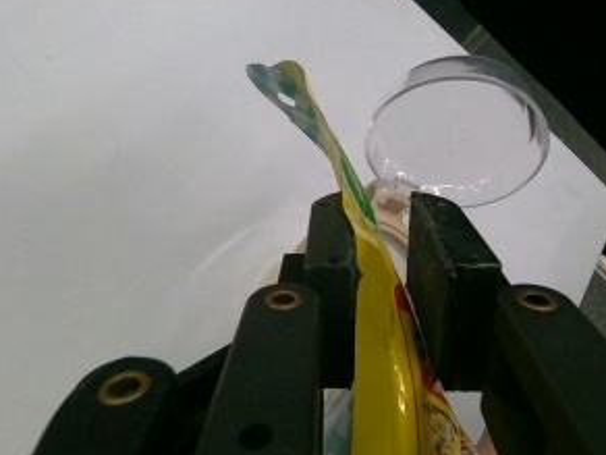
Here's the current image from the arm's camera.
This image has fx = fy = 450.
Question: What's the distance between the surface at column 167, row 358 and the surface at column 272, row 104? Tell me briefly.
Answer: That's roughly 19.7 centimetres.

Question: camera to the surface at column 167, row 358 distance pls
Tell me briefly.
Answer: The depth is 27.3 centimetres.

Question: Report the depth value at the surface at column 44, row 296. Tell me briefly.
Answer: About 26.4 centimetres.

